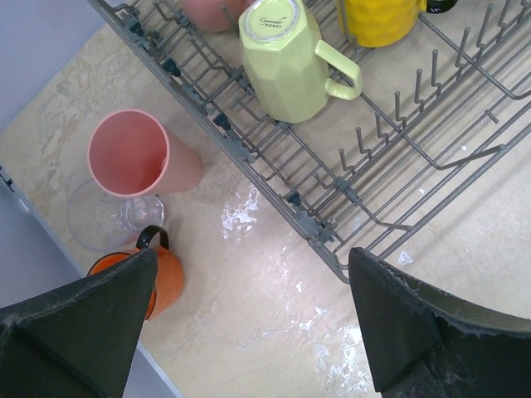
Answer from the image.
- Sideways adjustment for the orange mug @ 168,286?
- 110 millimeters to the left
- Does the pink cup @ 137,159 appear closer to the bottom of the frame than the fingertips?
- no
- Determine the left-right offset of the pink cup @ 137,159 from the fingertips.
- 147 millimeters to the left
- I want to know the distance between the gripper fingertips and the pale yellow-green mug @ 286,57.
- 197 millimeters
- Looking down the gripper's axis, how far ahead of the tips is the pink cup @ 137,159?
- 213 millimeters
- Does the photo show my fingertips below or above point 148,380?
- above
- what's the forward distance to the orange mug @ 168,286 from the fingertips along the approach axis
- 101 millimeters
